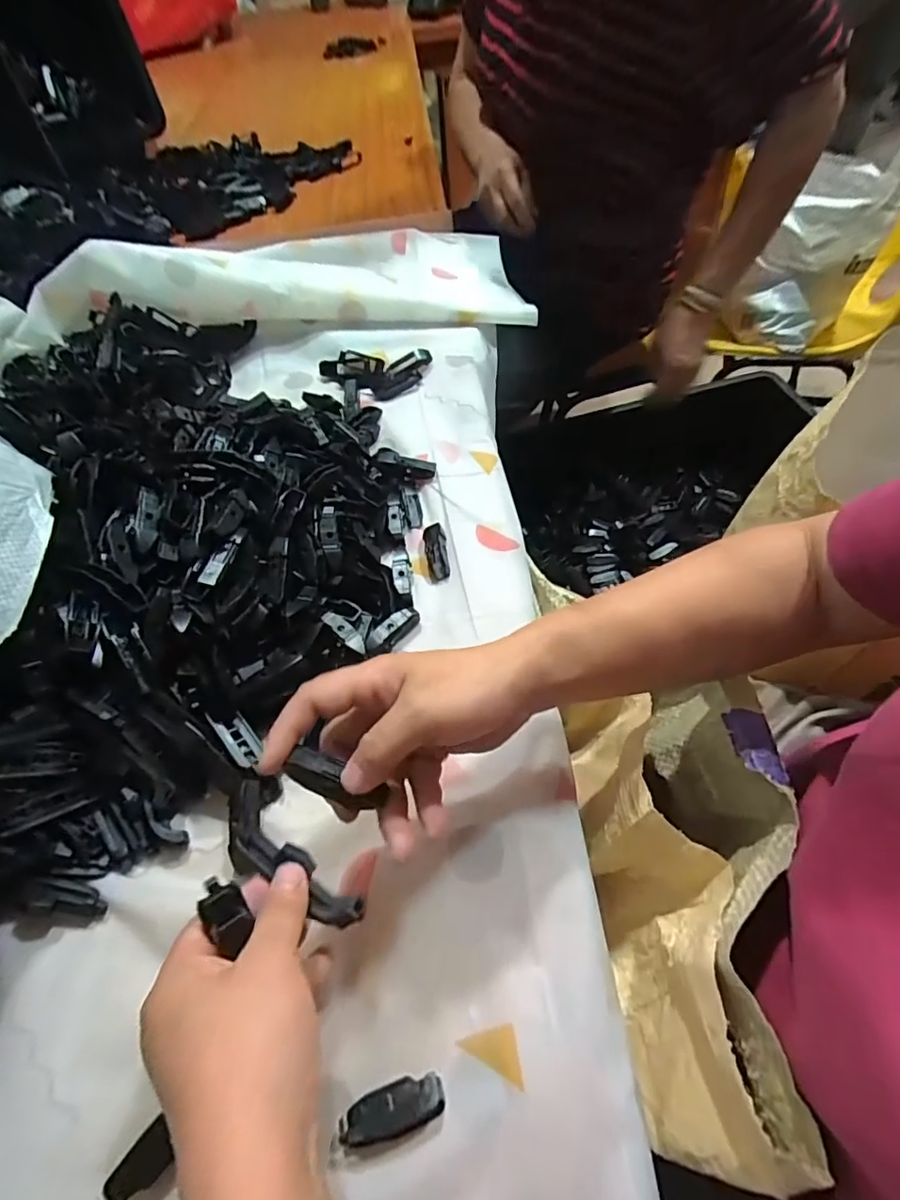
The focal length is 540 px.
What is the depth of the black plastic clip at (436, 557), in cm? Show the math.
Opposite edges: (432, 523), (441, 582)
Physical span ~ 5.0 cm
Span in pixels = sqrt((441 - 432)**2 + (582 - 523)**2) = 60 px
Depth = focal length * physical span / span in pixels = 540 * 5.0 / 60 = 45.0 cm
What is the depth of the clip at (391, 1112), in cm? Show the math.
Opposite edges: (337, 1139), (443, 1090)
Physical span ~ 5.6 cm
Span in pixels = sqrt((443 - 337)**2 + (1139 - 1090)**2) = 117 px
Depth = focal length * physical span / span in pixels = 540 * 5.6 / 117 = 25.8 cm
